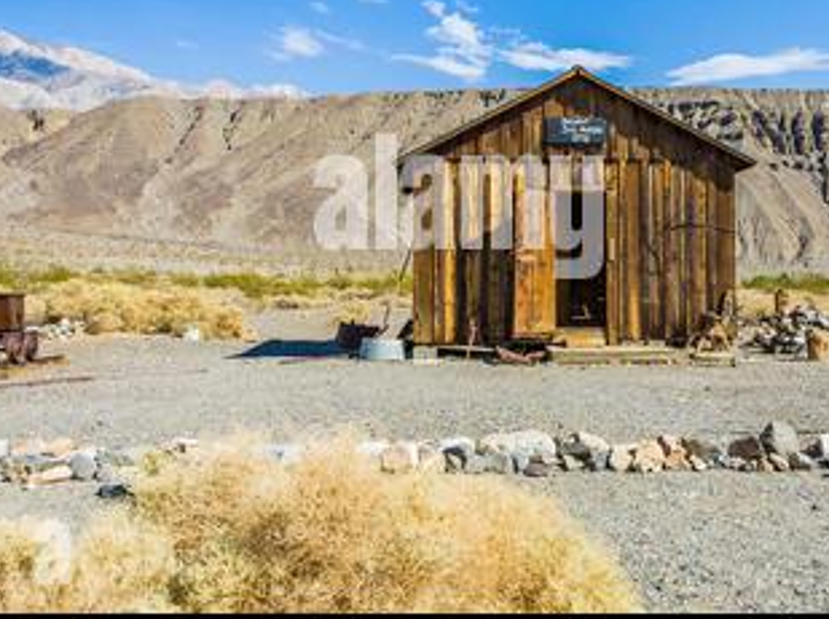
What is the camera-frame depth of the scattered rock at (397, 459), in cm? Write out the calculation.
Edge pixels: (378, 456), (420, 456)
Physical span across the view ~ 33.4 cm
Span in the image = 420 - 378 = 42 px
Focal length ~ 1050 px
Depth = focal length * physical span / span in the image = 1050 * 33.4 / 42 = 835.0 cm
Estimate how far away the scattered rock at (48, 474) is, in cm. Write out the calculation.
Edge pixels: (24, 479), (72, 470)
Physical span across the view ~ 41.6 cm
Span in the image = sqrt((72 - 24)**2 + (479 - 470)**2) = 49 px
Depth = focal length * physical span / span in the image = 1050 * 41.6 / 49 = 891.4 cm
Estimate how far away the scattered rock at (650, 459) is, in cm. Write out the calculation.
Edge pixels: (631, 464), (666, 464)
Physical span across the view ~ 30.1 cm
Span in the image = 666 - 631 = 35 px
Depth = focal length * physical span / span in the image = 1050 * 30.1 / 35 = 903.0 cm
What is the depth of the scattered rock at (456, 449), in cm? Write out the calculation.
Edge pixels: (440, 451), (475, 451)
Physical span across the view ~ 30.6 cm
Span in the image = 475 - 440 = 35 px
Depth = focal length * physical span / span in the image = 1050 * 30.6 / 35 = 918.0 cm
